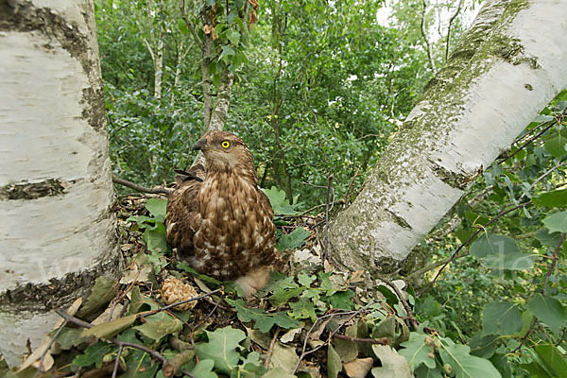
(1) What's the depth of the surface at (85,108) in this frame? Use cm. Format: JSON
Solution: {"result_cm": 43.6}
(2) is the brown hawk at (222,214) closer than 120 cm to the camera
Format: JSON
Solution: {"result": true}
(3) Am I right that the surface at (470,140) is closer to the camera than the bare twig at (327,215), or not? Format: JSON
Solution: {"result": true}
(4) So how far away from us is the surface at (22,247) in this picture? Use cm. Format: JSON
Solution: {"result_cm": 42.1}
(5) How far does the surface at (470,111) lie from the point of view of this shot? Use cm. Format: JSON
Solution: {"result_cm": 59.1}
